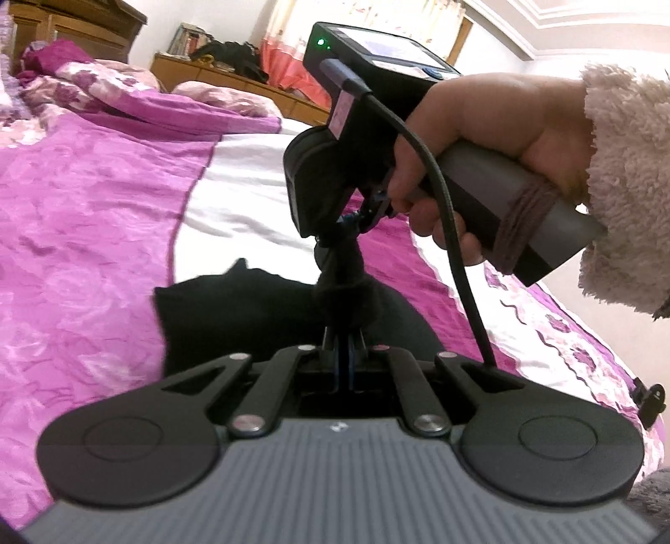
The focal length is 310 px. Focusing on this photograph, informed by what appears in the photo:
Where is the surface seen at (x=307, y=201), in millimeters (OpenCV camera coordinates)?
(-19, -33, 179)

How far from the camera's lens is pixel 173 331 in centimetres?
21.4

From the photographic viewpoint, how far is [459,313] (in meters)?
0.517

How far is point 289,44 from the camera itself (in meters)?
2.271

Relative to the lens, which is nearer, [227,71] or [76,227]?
[76,227]

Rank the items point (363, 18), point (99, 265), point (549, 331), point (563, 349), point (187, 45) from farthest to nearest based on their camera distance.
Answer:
point (363, 18), point (187, 45), point (549, 331), point (563, 349), point (99, 265)

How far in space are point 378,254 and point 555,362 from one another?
430 mm

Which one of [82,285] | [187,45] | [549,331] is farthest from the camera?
[187,45]

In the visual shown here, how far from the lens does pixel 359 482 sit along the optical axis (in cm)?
4.2

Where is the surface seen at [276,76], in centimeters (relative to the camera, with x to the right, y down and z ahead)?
(-55.3, -158.1, 234.9)

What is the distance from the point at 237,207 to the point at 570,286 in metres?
2.239

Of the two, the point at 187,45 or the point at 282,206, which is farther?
the point at 187,45

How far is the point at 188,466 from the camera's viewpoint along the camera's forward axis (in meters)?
0.042

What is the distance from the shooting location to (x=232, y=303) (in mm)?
279

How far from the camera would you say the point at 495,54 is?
2.583m

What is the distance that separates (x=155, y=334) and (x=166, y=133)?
0.608 meters

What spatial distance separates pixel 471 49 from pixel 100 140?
341.4 cm

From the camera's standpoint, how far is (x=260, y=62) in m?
2.166

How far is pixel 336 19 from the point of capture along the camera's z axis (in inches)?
87.18

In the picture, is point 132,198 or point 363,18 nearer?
point 132,198

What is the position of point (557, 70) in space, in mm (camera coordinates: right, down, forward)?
(2213, -1902, 2145)

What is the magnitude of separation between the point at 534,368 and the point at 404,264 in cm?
31.7

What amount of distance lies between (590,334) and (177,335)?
43.81 inches
